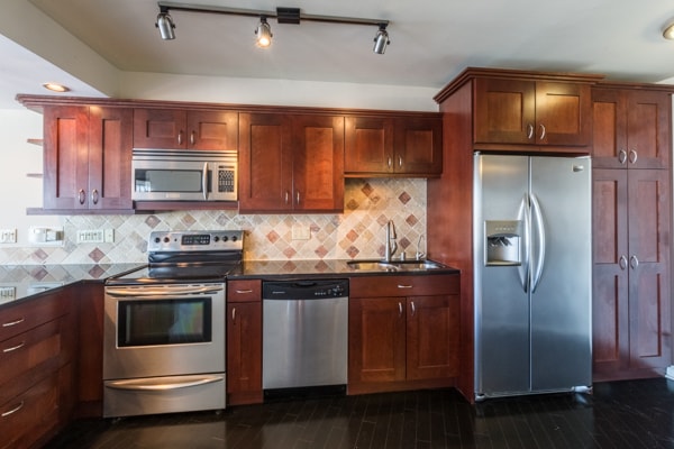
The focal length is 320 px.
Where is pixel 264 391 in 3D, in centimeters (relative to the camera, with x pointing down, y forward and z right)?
(121, 232, -52)

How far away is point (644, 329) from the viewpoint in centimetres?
261

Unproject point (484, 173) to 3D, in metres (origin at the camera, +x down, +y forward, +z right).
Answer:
(-0.36, 2.25, 1.03)

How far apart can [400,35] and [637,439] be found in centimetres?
292

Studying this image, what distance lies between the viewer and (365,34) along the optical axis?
2.13 meters

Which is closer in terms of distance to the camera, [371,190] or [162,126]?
[162,126]

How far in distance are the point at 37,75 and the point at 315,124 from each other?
1.82 meters

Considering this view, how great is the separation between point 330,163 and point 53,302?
2.03m

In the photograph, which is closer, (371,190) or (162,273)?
(162,273)

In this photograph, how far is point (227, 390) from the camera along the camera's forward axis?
222 centimetres

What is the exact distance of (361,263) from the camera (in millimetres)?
2867

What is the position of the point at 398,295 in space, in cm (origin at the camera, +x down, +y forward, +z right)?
(53, 241, 46)

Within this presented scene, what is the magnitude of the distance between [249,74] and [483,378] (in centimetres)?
303

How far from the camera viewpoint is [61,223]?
105 inches

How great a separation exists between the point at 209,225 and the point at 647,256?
365 cm

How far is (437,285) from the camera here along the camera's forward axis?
2.44 m

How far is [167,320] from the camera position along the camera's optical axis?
216cm

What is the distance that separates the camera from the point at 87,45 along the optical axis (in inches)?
89.0

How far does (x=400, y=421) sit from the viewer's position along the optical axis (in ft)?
6.93

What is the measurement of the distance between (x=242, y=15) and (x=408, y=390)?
281 cm

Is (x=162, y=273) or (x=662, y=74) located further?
(x=662, y=74)
